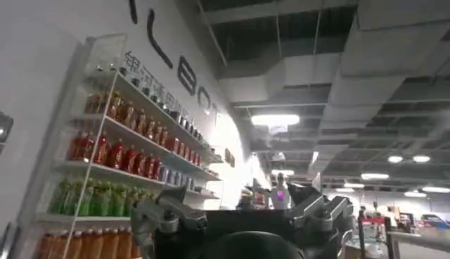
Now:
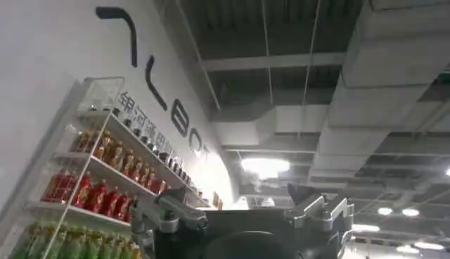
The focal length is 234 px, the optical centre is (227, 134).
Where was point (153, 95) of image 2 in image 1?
[157, 53]
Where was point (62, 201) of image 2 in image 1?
[85, 159]
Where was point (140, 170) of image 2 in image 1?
[153, 129]
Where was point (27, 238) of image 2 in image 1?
[60, 193]
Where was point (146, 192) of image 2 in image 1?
[161, 149]
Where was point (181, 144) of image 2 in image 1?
[190, 103]
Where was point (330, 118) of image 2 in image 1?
[343, 67]
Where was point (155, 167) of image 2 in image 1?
[167, 126]
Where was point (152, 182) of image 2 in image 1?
[166, 140]
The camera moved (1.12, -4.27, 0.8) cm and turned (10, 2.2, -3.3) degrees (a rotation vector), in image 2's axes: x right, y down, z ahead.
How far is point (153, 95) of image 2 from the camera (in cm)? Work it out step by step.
Same point in image 1: (157, 53)
Lens distortion: small
With the camera's turn undone = (157, 53) rotated by (-10, -2.2, 3.3) degrees = (154, 92)
Parallax in y = 92 − 95 = -3 px, too small to triangulate
Depth by eye ≈ 292.7 cm
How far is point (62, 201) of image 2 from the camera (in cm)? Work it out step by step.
Same point in image 1: (85, 159)
Lens distortion: small
With the camera's turn undone = (85, 159) rotated by (-10, -2.2, 3.3) degrees = (65, 194)
Parallax in y = 194 − 201 = -7 px, too small to triangulate
Depth by eye ≈ 139.6 cm
